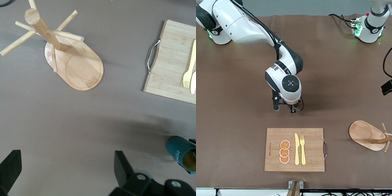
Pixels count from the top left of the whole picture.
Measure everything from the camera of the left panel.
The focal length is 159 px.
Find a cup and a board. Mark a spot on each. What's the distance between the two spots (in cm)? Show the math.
Cup: pixel (185, 154), depth ≈ 52.5 cm
Board: pixel (166, 71), depth ≈ 52.6 cm
Gap in the image plane ≈ 28.5 cm
Depth gap = 52.6 - 52.5 = 0.1 cm
Distance = sqrt(gap in the image plane^2 + depth gap^2) = sqrt(28.5^2 + 0.1^2) = 28.5 cm
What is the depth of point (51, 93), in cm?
55.9
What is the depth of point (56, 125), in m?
0.578
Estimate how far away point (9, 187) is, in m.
0.127
